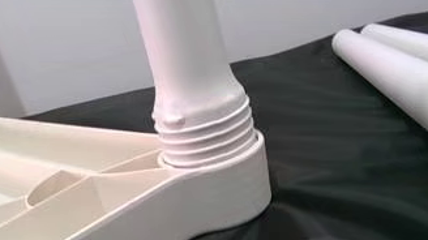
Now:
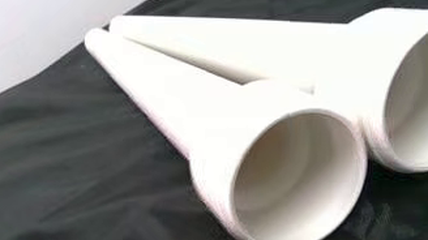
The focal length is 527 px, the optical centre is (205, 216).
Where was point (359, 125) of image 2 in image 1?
out of view
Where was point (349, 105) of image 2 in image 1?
out of view
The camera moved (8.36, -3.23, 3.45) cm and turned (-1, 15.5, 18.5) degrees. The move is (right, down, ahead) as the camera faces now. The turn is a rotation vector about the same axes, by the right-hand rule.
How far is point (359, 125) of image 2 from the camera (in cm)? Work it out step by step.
Same point in image 1: out of view, so can't triangulate
Depth ≈ 15.2 cm
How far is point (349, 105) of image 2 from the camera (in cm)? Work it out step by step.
Same point in image 1: out of view, so can't triangulate
Depth ≈ 15.7 cm
